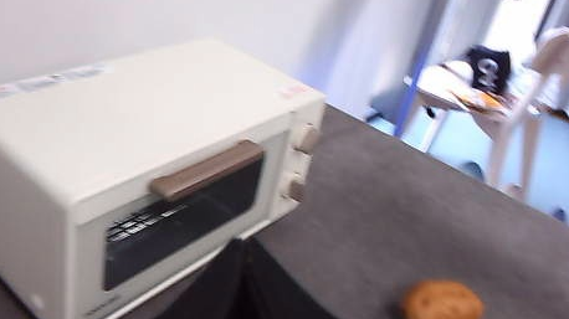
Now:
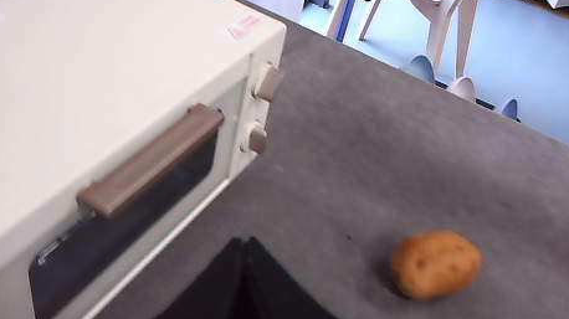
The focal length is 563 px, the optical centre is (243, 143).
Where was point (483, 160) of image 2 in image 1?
[506, 240]
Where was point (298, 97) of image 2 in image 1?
[341, 171]
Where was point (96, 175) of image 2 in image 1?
[165, 172]
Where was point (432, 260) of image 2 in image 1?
[436, 299]
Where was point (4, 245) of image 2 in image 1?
[96, 202]
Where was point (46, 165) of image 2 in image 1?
[131, 158]
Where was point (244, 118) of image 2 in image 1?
[285, 167]
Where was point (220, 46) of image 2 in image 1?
[269, 102]
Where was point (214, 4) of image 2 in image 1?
[269, 75]
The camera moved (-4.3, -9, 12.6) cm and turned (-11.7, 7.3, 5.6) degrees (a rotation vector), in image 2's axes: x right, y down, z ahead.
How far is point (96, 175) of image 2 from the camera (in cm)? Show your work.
Match in image 1: (165, 172)
Lens distortion: small
With the camera's turn undone = (165, 172) rotated by (11.7, -7.3, -5.6) degrees = (87, 67)
Parallax in y = 67 - 175 = -108 px
Pixels from centre = 67 - 143 = -76 px
Depth = (focal length × move down - pixels from centre × move ahead) / parallax = (563 × (-9) - (-76) × 12.6) / (-108) = (-5067 - (-957.6)) / (-108) = -4109.4 / (-108) = 38.0 cm
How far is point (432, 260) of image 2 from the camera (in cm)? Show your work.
Match in image 1: (436, 299)
Lens distortion: small
With the camera's turn undone = (436, 299) rotated by (11.7, -7.3, -5.6) degrees = (362, 162)
Parallax in y = 162 - 260 = -98 px
Pixels from centre = 162 - 143 = 19 px
Depth = (focal length × move down - pixels from centre × move ahead) / parallax = (563 × (-9) - 19 × 12.6) / (-98) = (-5067 - 239.4) / (-98) = -5306.4 / (-98) = 54.1 cm
